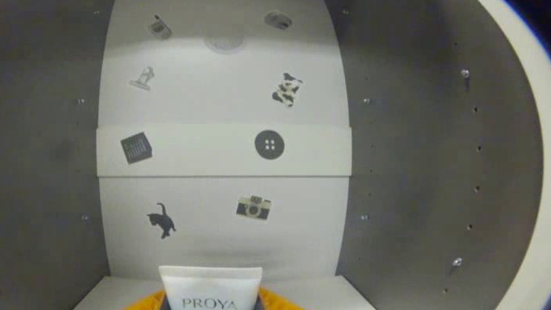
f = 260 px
need distance the cabinet floor located at (333, 298) to the spot at (409, 65)
In centimeters, please. -> About 30.3 cm
Estimate how far from the lens the spot at (409, 65) is. In centimeters, please. -> About 22.1 cm
the spot at (414, 276) further from lens than the spot at (409, 129)
True or false? -> False
Distance from the spot at (414, 276) to the spot at (417, 230)? In centimeters, please. -> About 5.0 cm
Depth reading at the cabinet floor located at (333, 298)? In centimeters, please. -> About 25.8 cm
What's the depth of the spot at (326, 187) in this frame? In centimeters, please. -> About 34.8 cm
